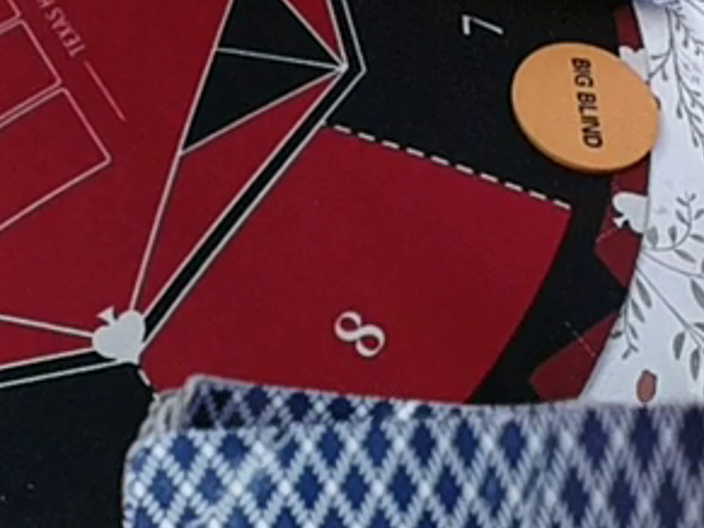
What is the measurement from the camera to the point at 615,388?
0.712 feet

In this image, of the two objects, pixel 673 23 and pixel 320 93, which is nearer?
pixel 320 93

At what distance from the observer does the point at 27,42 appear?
0.26m

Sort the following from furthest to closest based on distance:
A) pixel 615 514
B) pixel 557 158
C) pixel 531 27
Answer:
pixel 531 27, pixel 557 158, pixel 615 514

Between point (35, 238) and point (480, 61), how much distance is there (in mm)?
147

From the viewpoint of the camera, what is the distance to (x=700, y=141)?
255 millimetres

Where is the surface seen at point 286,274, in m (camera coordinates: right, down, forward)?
(-0.018, 0.003, 0.225)

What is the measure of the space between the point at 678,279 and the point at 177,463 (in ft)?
0.67

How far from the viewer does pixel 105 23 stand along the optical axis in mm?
262

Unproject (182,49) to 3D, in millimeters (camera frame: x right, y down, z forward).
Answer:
(-54, -70, 257)

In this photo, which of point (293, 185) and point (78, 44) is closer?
point (293, 185)

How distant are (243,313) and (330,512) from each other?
0.17 metres

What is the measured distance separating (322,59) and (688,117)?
12.2cm

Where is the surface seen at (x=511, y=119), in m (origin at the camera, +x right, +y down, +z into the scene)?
(0.049, -0.045, 0.250)

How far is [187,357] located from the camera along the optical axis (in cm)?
21.4

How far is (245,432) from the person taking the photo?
0.06m

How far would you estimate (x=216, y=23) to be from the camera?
262mm

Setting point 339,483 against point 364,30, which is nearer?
point 339,483

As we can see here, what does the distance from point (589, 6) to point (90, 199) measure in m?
0.18

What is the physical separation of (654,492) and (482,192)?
0.19 metres

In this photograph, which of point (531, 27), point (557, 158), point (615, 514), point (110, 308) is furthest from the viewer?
point (531, 27)

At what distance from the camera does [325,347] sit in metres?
0.22

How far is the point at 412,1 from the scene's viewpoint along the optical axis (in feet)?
0.88
